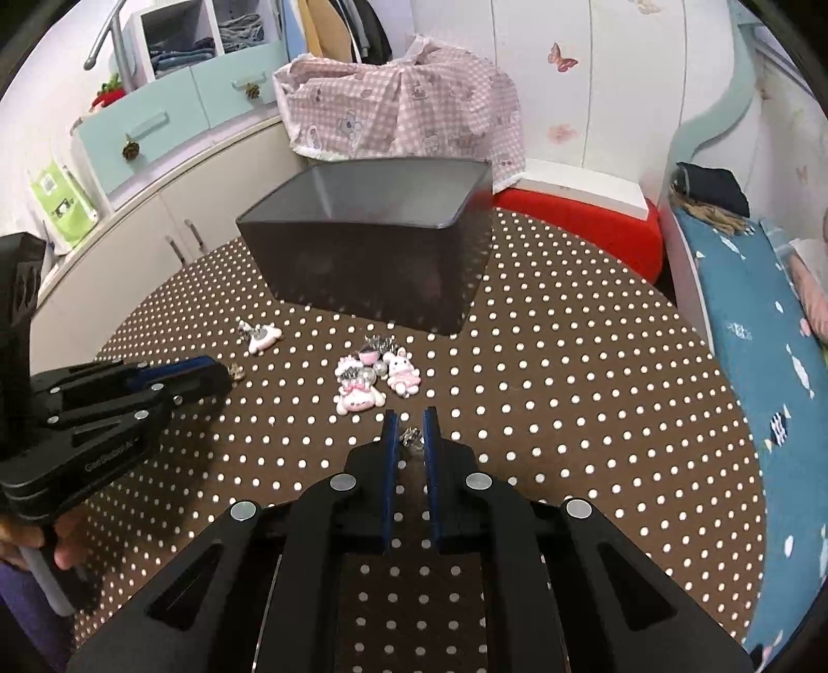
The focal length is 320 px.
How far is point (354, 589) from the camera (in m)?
0.100
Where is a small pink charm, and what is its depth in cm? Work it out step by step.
Location: (403, 377)
Opposite edges: (395, 354), (410, 394)
Size in the image = sqrt((410 - 395)^2 + (394 - 354)^2) = 43 px
Actual size ≈ 2.2 cm
Depth = focal length * actual size / size in the image = 320 * 2.2 / 43 = 16.4 cm
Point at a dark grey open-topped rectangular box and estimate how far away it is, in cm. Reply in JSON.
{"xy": [375, 239], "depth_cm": 14.3}
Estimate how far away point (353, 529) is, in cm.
6.2
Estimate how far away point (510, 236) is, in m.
0.233
